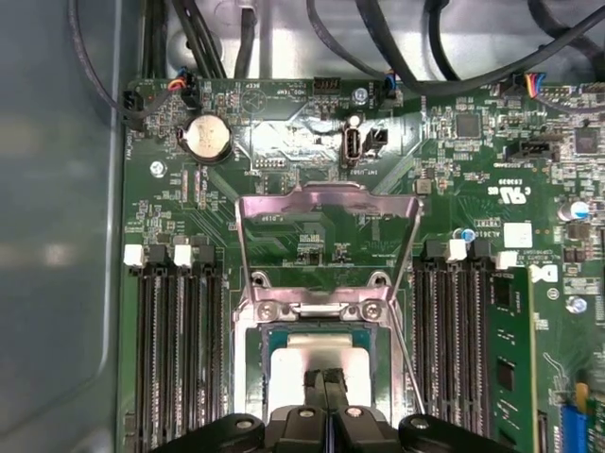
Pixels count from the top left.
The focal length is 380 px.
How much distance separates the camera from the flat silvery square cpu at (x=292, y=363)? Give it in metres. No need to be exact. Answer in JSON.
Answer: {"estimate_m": 0.16}
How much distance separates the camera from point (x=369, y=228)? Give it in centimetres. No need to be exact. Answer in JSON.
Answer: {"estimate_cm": 18}
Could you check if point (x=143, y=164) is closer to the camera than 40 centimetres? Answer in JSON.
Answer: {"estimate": true}
